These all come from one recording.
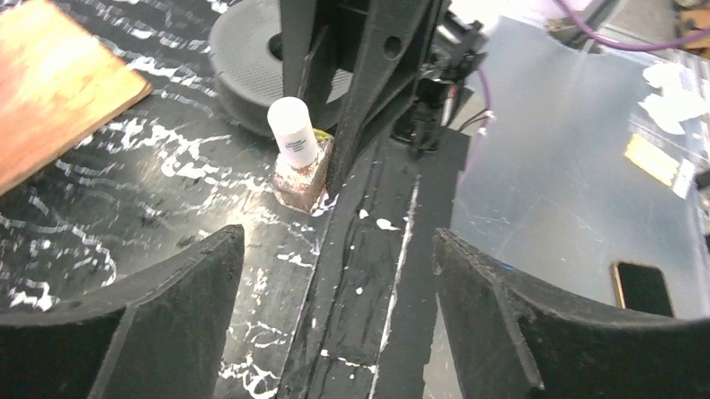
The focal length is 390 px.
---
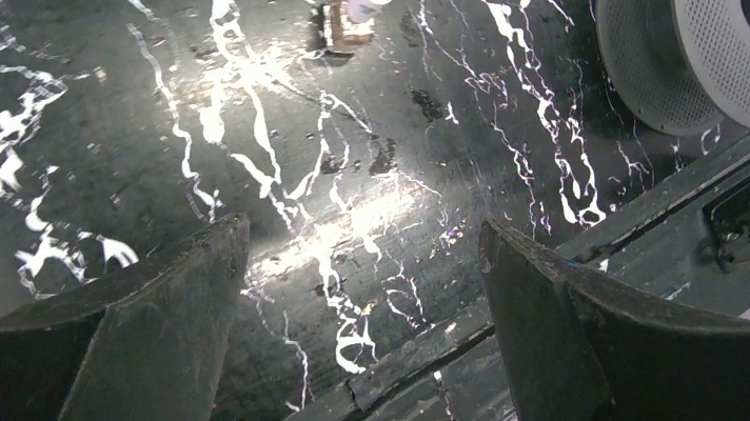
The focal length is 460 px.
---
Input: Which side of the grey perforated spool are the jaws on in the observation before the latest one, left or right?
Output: right
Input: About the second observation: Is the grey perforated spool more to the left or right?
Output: right
